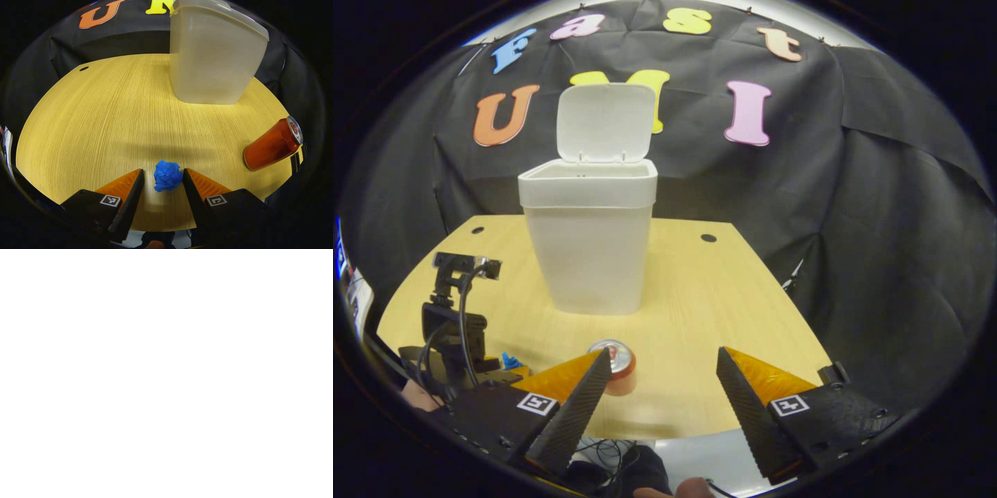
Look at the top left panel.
I want to know how far the surface at x=100, y=141 is from the camera. (Unit: millimetres) Leave out the unit. Answer: 165
distance from camera to the surface at x=250, y=164 in millimetres? Leave out the unit. Answer: 134
Not the pixel distance, the real one: how far is the desk located at x=103, y=117 from the garbage bin located at x=214, y=62 in millimetres? Leave out the unit. Answer: 238
What is the depth value of the desk located at x=103, y=117 in millimetres? Leave out the unit. Answer: 196
Give me the direct distance from the surface at x=244, y=65 to the crumpled paper located at x=167, y=179. (Unit: millimetres) Leave out the unit. Answer: 257
Range to the crumpled paper located at x=167, y=179 in millimetres? Leave out the unit. Answer: 122
Tell me the distance between the camera and the garbage bin located at x=214, y=62. (Unit: millimetres) Leave out the unit. Answer: 150
